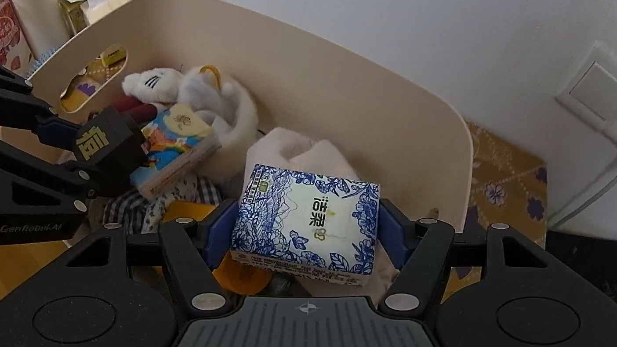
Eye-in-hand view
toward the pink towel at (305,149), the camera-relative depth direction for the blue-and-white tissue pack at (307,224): farther
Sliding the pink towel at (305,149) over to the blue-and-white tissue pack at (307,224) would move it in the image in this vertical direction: down.
